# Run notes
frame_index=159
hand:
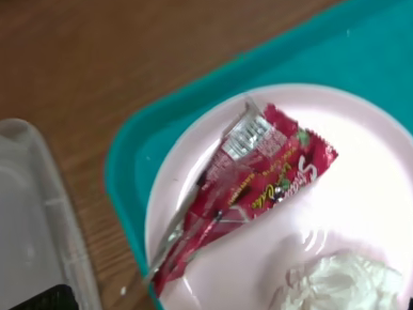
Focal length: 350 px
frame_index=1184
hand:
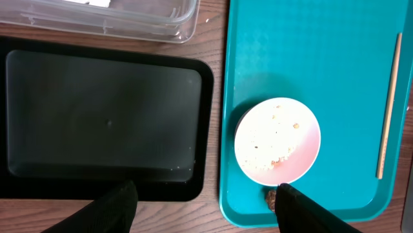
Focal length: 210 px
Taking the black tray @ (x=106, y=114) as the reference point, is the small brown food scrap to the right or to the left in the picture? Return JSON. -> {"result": "right"}
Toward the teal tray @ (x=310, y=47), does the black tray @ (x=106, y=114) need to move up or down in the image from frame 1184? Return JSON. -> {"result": "up"}
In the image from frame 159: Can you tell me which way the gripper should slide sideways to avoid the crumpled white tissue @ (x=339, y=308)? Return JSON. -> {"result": "left"}
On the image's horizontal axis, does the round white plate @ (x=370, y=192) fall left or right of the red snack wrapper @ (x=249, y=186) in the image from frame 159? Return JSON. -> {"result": "right"}
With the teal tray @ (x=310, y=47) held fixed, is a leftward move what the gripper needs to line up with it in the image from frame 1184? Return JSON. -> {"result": false}
